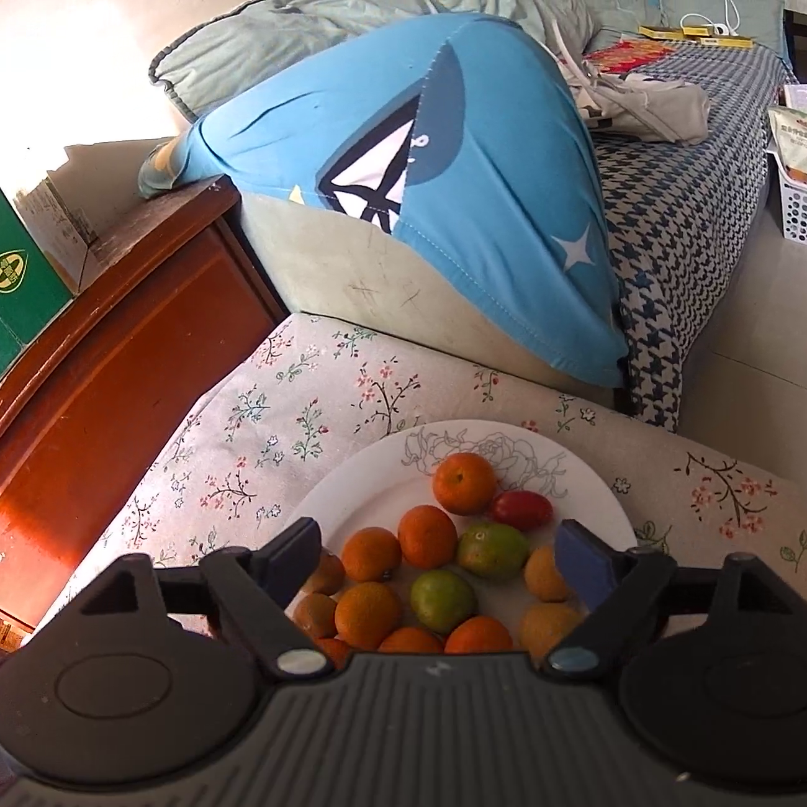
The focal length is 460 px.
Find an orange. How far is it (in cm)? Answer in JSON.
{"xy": [465, 483], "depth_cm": 22.6}
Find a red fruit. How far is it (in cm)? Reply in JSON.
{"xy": [524, 511], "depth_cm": 21.3}
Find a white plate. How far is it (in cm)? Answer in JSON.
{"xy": [386, 477], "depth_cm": 26.8}
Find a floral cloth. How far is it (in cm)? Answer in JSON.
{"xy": [324, 388], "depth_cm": 34.9}
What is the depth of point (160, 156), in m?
0.416
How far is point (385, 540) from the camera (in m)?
0.222
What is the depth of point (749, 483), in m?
0.196
